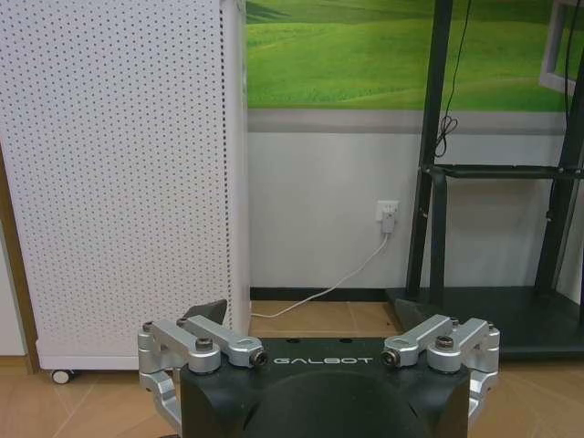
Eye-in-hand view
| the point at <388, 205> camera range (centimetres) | 140.4 |
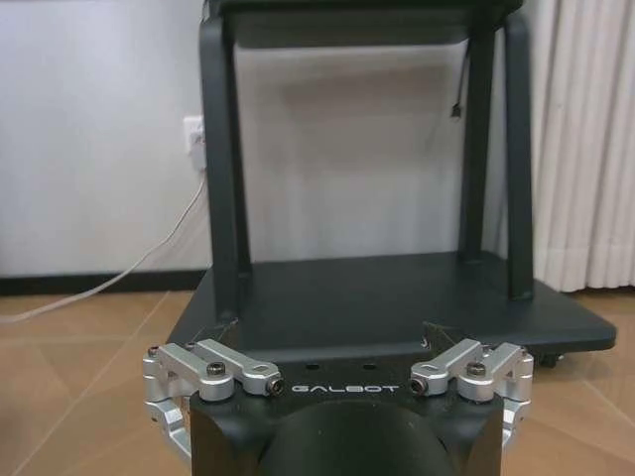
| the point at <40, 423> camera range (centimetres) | 55.6 |
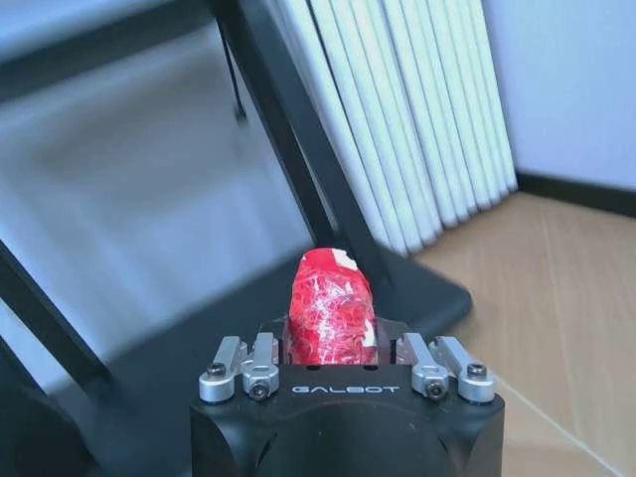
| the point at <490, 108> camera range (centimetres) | 81.2 |
